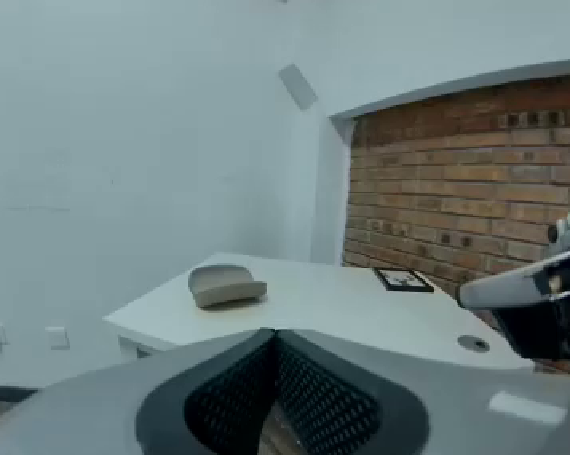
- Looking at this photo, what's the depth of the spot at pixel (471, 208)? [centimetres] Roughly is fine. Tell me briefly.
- Maybe 72cm.
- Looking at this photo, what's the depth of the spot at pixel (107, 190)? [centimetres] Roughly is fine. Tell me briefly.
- Maybe 78cm.
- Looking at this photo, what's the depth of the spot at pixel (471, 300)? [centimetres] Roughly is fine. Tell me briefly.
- Maybe 16cm.
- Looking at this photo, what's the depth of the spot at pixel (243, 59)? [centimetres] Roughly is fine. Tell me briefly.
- Maybe 97cm.
